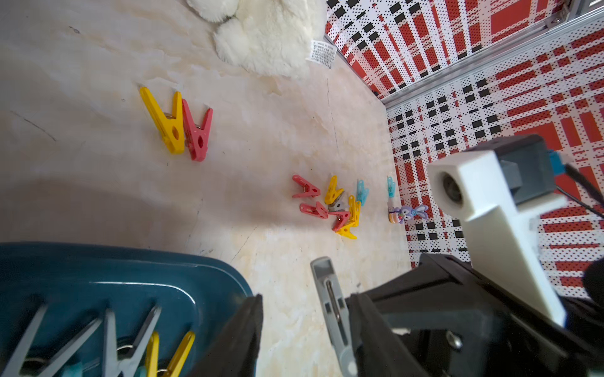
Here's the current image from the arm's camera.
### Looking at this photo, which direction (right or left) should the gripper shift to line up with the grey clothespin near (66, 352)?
Left

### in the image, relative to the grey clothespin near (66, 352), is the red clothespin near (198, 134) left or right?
Right

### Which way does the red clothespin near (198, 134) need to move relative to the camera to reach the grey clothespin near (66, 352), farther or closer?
Closer

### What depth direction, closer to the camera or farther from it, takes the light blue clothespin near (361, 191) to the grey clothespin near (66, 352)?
Closer

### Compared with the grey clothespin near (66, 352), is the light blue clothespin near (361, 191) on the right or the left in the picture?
Right

